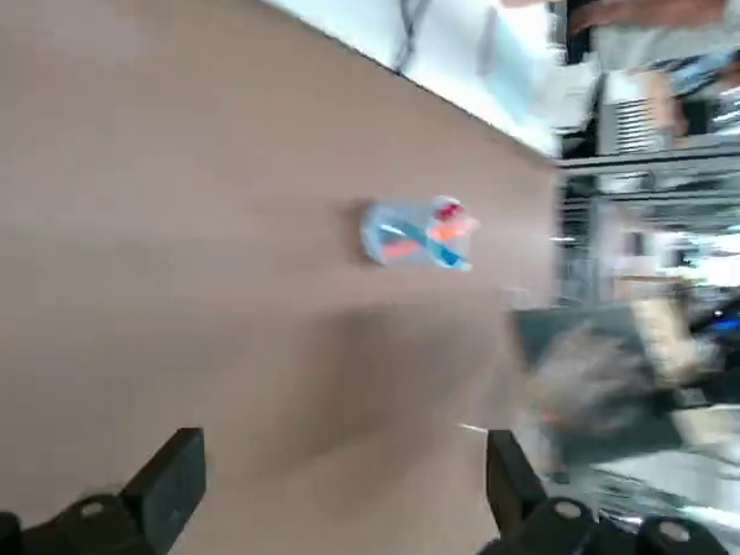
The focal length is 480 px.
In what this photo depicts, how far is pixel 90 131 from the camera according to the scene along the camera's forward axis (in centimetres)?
35.9

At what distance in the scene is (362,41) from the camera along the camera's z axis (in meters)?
0.596

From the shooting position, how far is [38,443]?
1.106ft

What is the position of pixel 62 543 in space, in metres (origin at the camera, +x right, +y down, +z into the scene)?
(-0.057, 0.049, 0.088)

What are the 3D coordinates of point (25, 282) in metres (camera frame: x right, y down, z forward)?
(-0.237, 0.003, 0.329)

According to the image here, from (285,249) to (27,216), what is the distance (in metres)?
0.235

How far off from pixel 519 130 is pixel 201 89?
0.748 metres

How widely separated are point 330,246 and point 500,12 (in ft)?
2.137

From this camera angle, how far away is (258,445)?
0.490m

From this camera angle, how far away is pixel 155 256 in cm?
40.1

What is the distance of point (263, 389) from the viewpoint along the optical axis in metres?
0.493

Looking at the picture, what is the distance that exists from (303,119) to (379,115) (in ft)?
0.471

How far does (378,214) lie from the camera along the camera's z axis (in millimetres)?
629

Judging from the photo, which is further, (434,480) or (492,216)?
(492,216)

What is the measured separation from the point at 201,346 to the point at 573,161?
1122 mm

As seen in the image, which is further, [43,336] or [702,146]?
[702,146]

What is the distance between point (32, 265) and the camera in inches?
13.05

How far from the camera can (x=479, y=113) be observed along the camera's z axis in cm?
85.5

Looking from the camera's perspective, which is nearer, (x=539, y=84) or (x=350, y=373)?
(x=350, y=373)

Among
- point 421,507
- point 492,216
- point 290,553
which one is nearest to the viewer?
point 290,553

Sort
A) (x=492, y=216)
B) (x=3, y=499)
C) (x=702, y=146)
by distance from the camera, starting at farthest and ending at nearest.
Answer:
1. (x=702, y=146)
2. (x=492, y=216)
3. (x=3, y=499)

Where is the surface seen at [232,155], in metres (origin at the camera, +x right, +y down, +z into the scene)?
(-0.131, -0.117, 0.458)

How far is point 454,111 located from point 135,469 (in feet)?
2.205
